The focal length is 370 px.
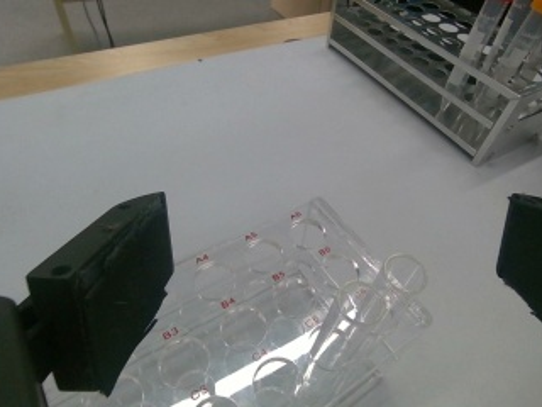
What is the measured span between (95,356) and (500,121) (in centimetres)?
32.2

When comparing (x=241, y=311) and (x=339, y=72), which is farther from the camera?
(x=339, y=72)

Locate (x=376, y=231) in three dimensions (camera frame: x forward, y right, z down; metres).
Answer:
(0.265, 0.078, 0.020)

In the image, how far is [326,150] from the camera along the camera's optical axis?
12.70 inches

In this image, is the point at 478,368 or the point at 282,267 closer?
the point at 282,267

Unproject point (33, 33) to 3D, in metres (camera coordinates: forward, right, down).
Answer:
(1.851, -1.149, -0.825)

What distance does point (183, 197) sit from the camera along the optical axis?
277 millimetres

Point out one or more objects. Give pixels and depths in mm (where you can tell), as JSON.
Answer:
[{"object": "plate", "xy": [276, 312], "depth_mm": 148}, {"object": "uncapped clear tube", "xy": [361, 312]}]

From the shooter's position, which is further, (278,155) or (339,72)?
(339,72)

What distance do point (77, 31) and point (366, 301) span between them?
64.40 inches

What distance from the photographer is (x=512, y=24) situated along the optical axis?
299mm

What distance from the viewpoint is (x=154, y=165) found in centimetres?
29.8

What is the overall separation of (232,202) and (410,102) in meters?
0.214

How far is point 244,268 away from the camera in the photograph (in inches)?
6.30

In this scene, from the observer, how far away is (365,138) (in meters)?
0.336

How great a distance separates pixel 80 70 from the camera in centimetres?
41.9

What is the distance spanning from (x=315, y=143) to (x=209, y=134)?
3.72 inches

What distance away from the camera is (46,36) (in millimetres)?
1835
